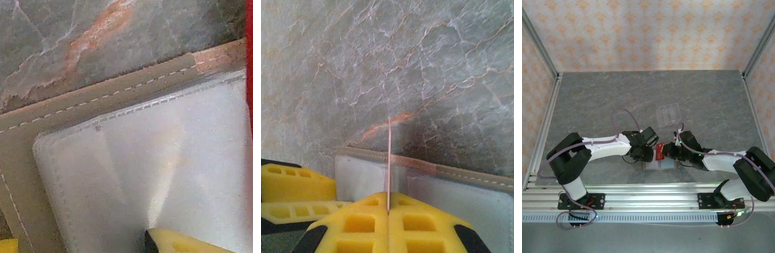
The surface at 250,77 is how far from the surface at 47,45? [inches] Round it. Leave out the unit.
2
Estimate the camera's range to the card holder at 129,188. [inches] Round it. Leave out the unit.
4
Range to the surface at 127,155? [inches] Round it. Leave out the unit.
3
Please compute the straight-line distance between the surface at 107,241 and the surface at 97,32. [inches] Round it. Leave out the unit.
2
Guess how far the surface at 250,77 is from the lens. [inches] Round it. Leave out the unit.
4
